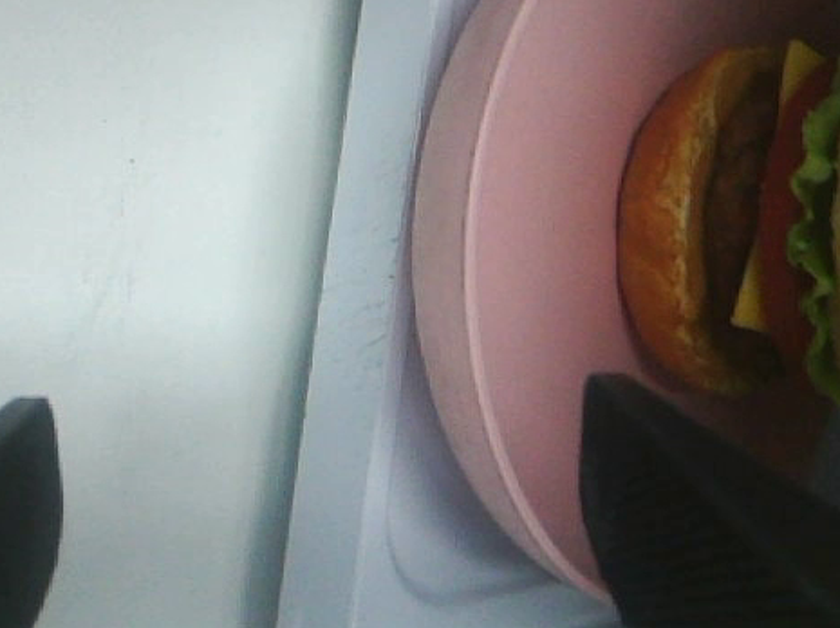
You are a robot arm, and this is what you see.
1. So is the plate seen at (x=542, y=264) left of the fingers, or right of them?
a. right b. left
a
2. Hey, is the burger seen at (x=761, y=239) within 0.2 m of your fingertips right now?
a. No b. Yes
b
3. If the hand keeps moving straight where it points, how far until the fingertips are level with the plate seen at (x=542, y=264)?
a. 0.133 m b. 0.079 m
a
